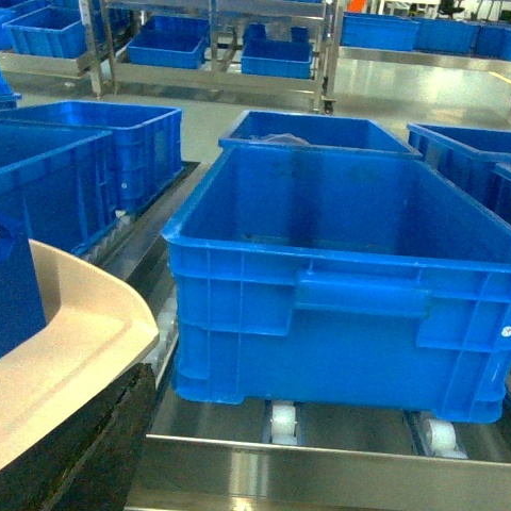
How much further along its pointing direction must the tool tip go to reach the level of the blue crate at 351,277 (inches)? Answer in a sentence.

In the gripper's forward direction, the gap from the tips to the blue crate at 351,277 measures 8.2 inches.

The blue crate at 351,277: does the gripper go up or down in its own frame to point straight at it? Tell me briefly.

Move down.

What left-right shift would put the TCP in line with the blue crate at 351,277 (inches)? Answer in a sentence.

To be in line with the blue crate at 351,277, the fingertips should slide 1.9 inches right.

